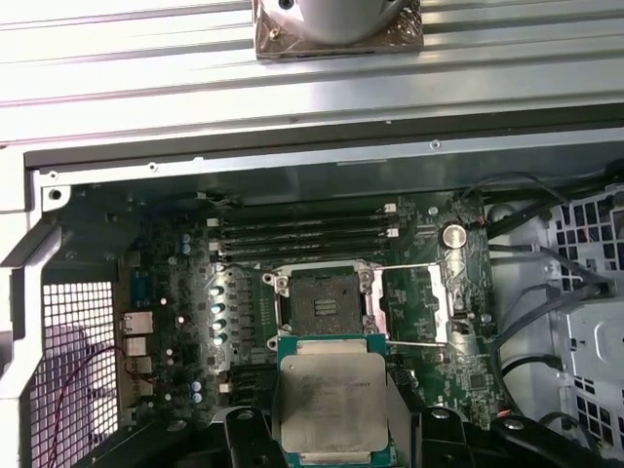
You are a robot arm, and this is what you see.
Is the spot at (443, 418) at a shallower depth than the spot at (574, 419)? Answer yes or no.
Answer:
Yes.
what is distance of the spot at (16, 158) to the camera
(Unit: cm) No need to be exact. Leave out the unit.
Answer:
19
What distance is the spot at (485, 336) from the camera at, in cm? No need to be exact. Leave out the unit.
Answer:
32
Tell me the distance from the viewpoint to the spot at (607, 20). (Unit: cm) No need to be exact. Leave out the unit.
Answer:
35
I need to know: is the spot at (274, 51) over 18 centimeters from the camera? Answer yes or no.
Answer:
Yes.
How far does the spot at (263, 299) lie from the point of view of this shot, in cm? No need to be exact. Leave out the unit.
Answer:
33
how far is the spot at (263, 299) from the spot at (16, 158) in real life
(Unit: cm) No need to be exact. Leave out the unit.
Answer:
20
